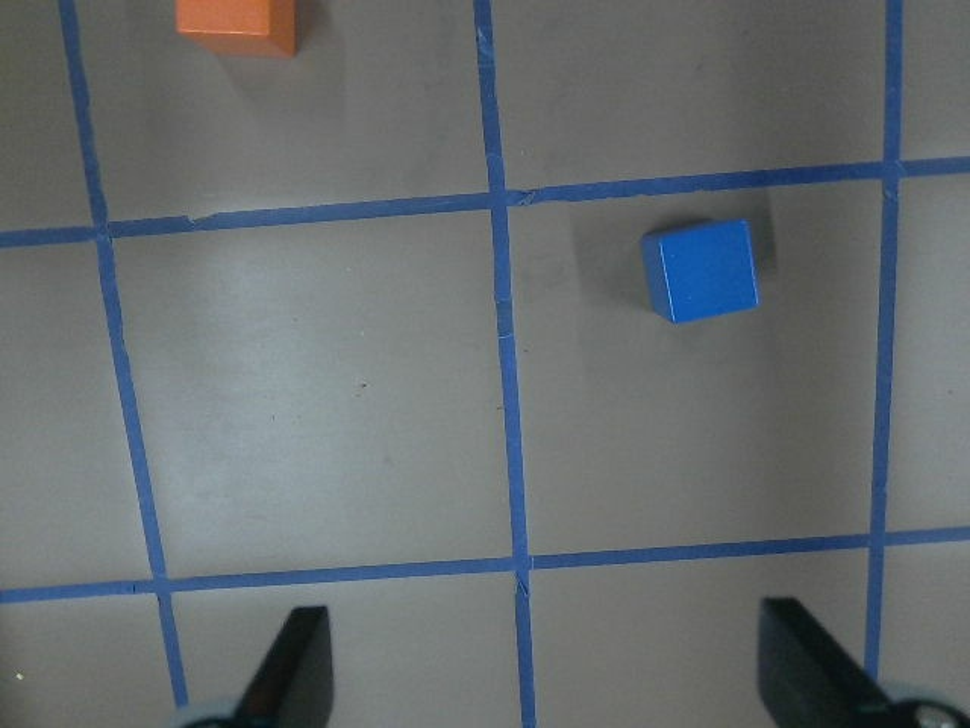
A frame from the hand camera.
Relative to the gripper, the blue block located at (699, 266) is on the right.
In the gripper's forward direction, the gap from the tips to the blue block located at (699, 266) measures 23.6 cm.
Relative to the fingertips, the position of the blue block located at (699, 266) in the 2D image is higher.
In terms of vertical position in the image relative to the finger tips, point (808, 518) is further up.
